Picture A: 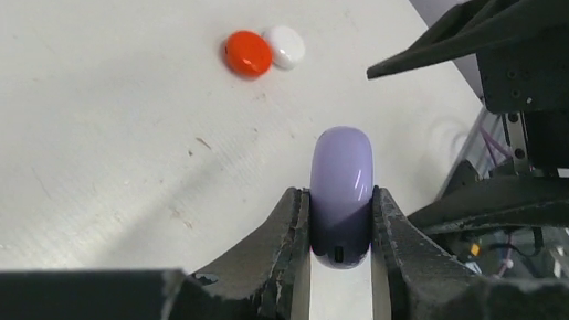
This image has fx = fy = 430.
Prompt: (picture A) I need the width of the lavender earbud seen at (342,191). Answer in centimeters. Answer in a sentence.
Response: The estimated width of the lavender earbud seen at (342,191) is 1.9 centimetres.

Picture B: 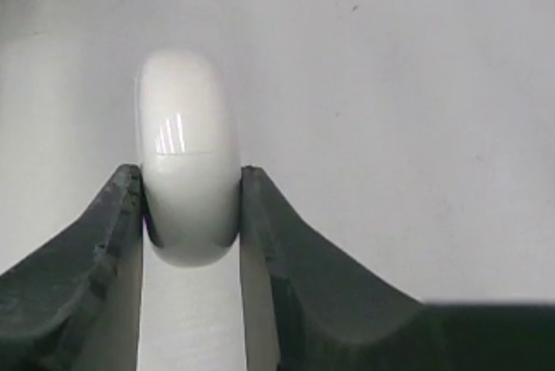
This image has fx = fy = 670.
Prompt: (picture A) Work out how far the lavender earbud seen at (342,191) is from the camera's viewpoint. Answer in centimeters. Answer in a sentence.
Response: The lavender earbud seen at (342,191) has a depth from the camera of 13.1 centimetres.

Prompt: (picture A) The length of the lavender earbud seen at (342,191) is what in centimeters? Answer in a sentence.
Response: The overall length of the lavender earbud seen at (342,191) works out to 4.6 centimetres.

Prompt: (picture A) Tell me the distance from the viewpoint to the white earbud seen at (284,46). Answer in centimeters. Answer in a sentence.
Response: By my estimate, the white earbud seen at (284,46) is 45.5 centimetres from the camera.

